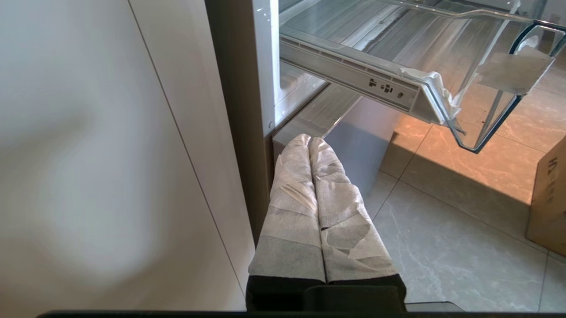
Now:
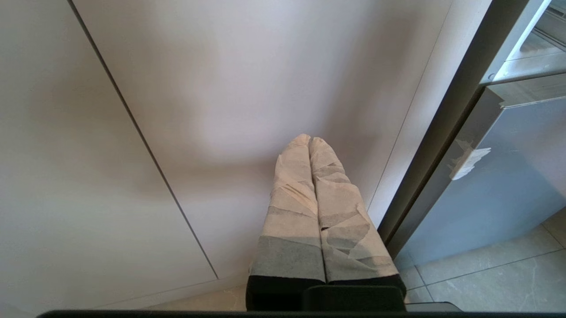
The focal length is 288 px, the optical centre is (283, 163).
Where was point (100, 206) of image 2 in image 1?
out of view
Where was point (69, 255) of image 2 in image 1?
out of view
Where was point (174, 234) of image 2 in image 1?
out of view
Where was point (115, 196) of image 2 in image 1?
out of view
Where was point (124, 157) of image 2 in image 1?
out of view
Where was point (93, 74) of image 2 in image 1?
out of view
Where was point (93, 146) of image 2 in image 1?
out of view
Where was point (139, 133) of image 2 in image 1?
out of view
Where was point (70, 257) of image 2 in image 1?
out of view
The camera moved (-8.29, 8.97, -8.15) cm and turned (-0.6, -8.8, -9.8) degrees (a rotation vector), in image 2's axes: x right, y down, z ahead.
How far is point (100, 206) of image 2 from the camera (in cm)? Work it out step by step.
Match in image 1: out of view, so can't triangulate
Estimated depth ≈ 53.5 cm
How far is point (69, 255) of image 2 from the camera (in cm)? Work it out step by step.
Match in image 1: out of view, so can't triangulate
Estimated depth ≈ 64.1 cm
